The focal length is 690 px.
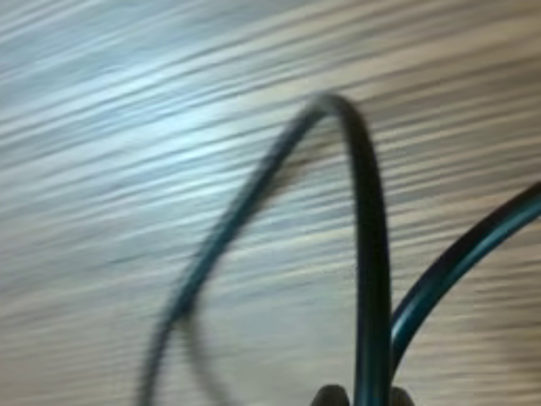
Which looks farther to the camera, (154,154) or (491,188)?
(154,154)

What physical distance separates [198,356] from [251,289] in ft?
0.07

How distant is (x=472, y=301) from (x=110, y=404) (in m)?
0.09

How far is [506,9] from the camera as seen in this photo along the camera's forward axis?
11.1cm

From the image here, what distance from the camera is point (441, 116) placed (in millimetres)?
120

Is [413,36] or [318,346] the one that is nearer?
[413,36]

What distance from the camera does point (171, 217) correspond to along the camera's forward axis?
15.0 cm

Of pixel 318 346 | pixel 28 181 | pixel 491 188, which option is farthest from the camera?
pixel 28 181

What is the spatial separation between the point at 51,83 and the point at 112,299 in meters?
0.05

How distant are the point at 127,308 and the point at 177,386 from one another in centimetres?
2.1

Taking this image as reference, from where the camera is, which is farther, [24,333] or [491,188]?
[24,333]

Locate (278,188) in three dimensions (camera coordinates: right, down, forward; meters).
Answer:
(0.002, -0.003, 0.137)

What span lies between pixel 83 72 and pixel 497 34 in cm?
8.9

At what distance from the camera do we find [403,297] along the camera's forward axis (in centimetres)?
12.2

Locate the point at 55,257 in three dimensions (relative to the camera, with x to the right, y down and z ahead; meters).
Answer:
(-0.049, 0.012, 0.166)

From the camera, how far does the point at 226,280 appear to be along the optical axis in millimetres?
147

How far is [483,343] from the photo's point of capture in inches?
4.88

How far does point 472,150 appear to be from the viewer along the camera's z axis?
11.8cm

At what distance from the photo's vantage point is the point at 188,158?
145mm

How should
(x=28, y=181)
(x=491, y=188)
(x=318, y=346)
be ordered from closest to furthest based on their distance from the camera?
1. (x=491, y=188)
2. (x=318, y=346)
3. (x=28, y=181)

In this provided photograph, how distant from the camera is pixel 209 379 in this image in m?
0.15

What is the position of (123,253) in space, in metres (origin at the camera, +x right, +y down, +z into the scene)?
(-0.032, 0.011, 0.157)
